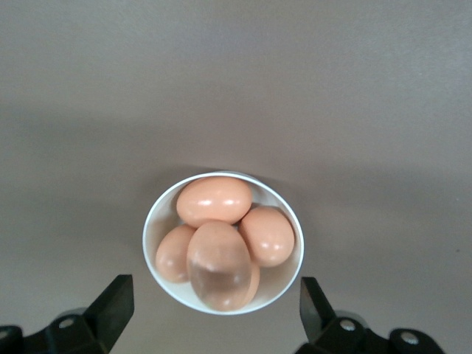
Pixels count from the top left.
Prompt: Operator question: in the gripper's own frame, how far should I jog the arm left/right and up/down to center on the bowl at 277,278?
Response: right 4.3cm, down 2.7cm

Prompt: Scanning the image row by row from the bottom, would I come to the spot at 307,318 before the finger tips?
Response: yes

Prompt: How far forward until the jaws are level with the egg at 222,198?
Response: 4.9cm

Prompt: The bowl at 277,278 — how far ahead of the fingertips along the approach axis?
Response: 5.8cm

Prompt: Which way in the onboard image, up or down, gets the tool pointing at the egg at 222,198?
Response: up

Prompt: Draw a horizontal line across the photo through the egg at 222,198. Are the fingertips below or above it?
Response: below

